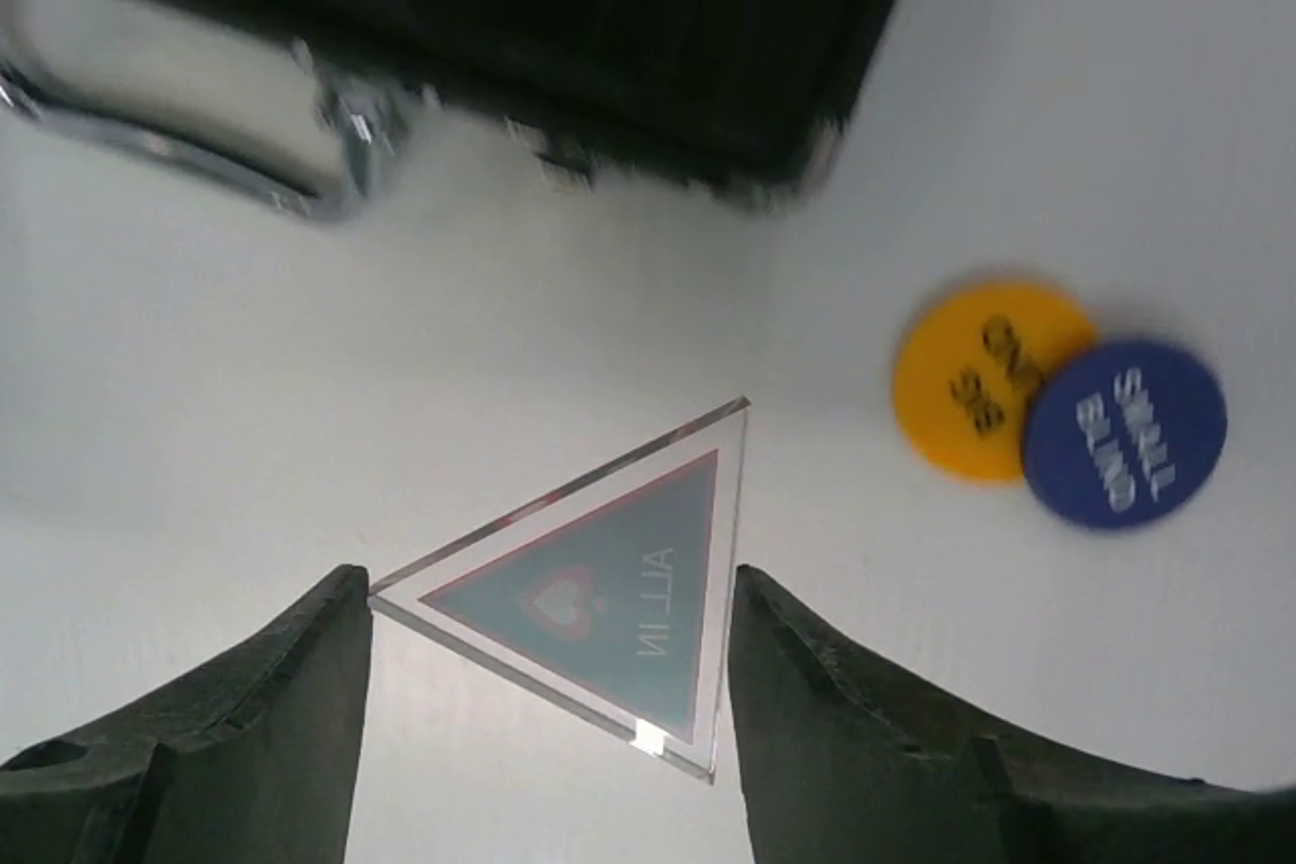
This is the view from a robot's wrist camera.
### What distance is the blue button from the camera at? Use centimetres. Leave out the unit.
19.8

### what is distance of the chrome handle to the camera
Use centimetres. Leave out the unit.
18.1

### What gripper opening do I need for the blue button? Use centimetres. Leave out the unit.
4.6

